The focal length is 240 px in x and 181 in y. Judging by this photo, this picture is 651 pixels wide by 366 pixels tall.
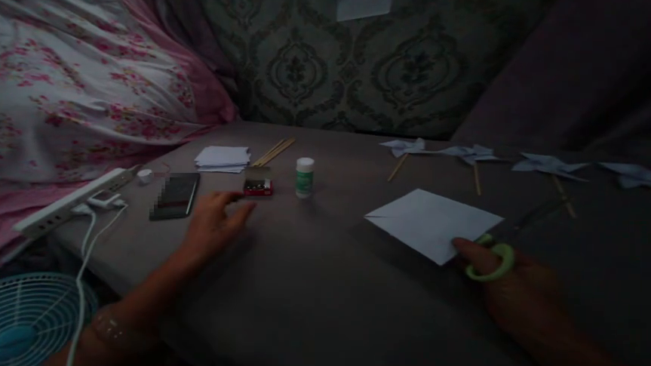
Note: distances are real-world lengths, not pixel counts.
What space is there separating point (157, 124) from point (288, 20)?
1.829 feet

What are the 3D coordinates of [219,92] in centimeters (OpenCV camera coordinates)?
(-33.9, -39.4, 71.2)

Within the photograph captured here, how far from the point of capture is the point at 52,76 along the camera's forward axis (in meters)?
0.368

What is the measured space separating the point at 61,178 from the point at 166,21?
2.224 ft

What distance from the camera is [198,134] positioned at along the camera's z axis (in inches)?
26.98

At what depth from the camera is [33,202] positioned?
14.47 inches

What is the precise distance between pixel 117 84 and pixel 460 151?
33.59 inches

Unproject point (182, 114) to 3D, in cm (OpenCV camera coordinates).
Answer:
(-40.5, -26.4, 60.6)

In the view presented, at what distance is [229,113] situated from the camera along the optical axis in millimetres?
797

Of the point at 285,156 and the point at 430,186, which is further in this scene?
the point at 285,156

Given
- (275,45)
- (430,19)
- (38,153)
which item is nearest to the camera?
(38,153)

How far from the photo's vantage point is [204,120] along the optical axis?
2.350 feet

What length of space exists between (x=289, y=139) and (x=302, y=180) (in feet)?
1.032

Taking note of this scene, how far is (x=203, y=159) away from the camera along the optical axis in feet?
1.751

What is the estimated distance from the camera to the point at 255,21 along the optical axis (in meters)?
0.683

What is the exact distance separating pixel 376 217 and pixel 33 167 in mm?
686

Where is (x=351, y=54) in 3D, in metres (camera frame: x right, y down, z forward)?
(0.075, -0.495, 0.718)

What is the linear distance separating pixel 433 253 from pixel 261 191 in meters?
0.280

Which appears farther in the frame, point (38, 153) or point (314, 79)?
point (314, 79)

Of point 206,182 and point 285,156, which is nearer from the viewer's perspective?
point 206,182

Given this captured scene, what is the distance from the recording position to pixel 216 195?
0.320 m

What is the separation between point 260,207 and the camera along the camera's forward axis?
1.392ft

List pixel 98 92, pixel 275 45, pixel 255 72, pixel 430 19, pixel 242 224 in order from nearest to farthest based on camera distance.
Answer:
pixel 242 224 → pixel 98 92 → pixel 430 19 → pixel 275 45 → pixel 255 72
